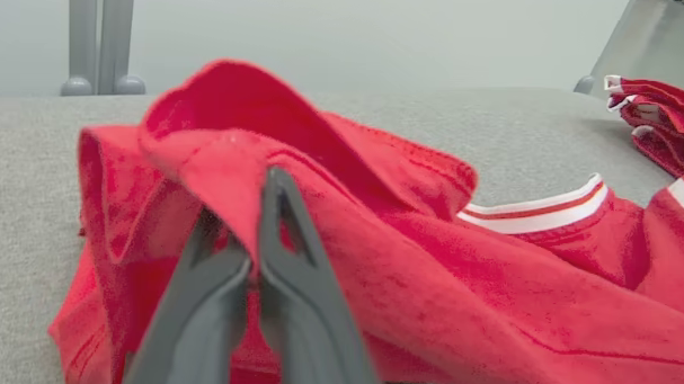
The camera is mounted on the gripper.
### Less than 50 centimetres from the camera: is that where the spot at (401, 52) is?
No

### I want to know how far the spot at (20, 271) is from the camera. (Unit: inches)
Roughly 9.0 inches

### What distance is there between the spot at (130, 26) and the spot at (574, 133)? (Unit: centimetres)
Roughly 51.6 centimetres

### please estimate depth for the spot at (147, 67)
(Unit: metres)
Roughly 0.702 metres

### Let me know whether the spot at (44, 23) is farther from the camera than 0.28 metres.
Yes

